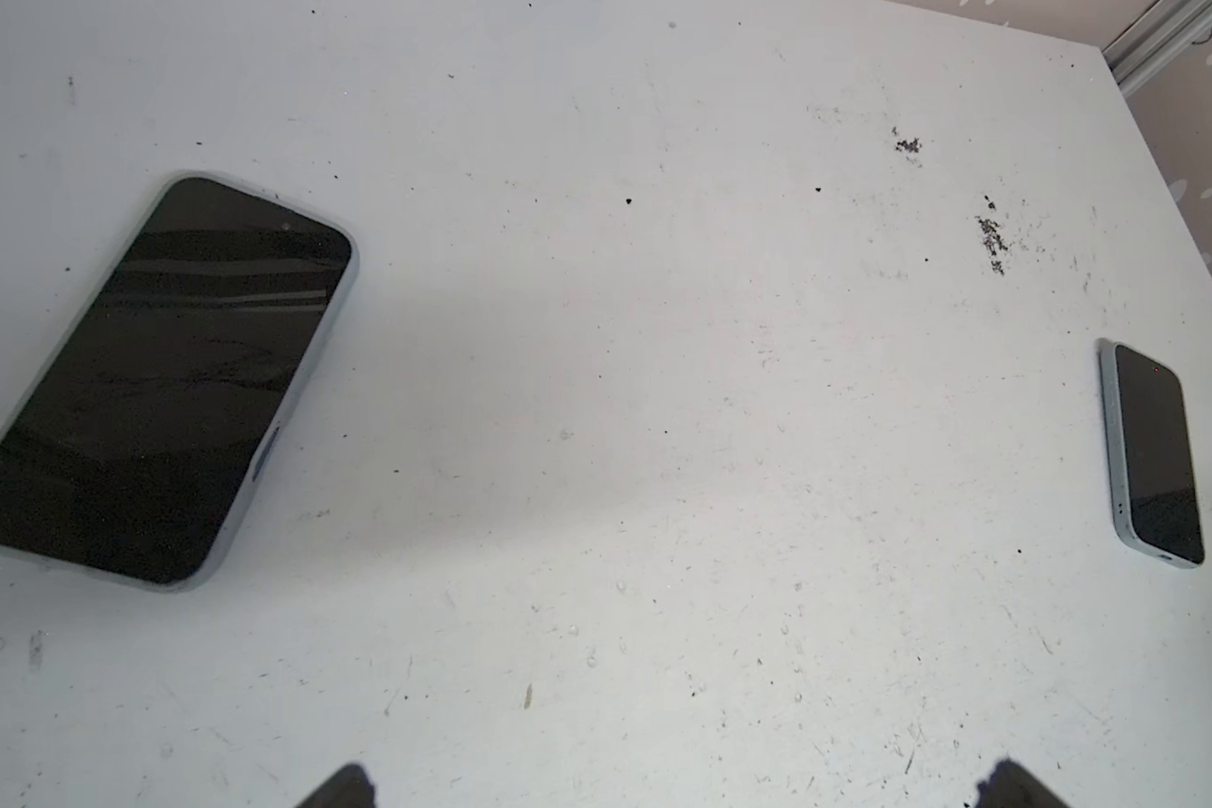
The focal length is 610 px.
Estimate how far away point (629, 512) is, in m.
0.286
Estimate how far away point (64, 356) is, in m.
0.214
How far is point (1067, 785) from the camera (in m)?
0.331
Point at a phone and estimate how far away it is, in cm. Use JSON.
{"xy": [113, 484], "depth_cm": 20.9}
